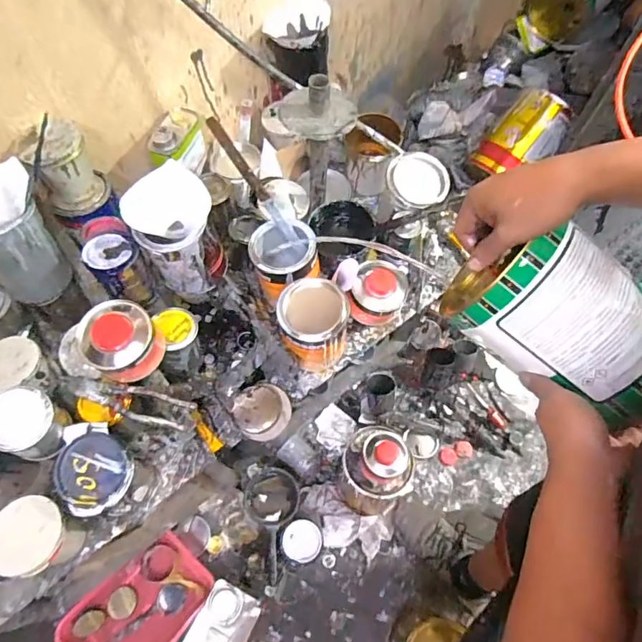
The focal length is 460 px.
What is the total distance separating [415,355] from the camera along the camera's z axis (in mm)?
1411

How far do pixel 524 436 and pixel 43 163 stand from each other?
130.1 cm

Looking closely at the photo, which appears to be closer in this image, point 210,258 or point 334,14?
point 210,258

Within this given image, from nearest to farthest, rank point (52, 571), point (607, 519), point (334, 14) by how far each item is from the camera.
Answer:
1. point (607, 519)
2. point (52, 571)
3. point (334, 14)

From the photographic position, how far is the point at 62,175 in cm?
70.0

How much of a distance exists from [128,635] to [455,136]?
4.842 ft

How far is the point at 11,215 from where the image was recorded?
2.218 feet

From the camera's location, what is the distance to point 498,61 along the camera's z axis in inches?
51.68

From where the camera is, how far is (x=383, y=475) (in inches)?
39.72

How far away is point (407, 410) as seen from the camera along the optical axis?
4.444 feet

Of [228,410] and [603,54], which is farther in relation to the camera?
[603,54]

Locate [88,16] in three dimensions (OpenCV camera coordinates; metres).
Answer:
(-0.333, -0.436, 0.655)

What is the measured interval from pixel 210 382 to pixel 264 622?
717 millimetres

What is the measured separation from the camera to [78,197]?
753 millimetres

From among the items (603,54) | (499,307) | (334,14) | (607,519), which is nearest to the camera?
(607,519)

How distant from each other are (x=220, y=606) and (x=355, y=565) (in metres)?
0.384

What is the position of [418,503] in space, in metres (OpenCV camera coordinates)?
(0.263, 0.490, 1.230)

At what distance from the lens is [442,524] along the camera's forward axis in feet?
3.838

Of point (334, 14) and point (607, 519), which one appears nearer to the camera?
point (607, 519)

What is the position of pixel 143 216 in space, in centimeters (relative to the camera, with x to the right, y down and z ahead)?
(-25.7, -15.2, 66.5)

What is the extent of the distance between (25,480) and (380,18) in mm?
1160

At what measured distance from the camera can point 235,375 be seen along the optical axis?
0.766 metres

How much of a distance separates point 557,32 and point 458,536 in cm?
142.3
